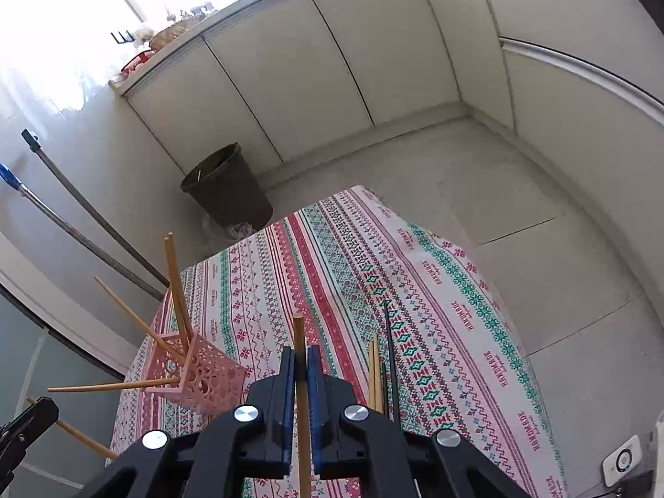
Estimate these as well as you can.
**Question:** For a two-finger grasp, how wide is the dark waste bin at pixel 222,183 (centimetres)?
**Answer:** roughly 21 cm

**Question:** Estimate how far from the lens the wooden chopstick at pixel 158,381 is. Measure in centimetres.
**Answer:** Somewhere near 30 cm.

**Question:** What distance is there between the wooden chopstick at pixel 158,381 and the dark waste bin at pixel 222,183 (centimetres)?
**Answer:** Close to 77 cm.

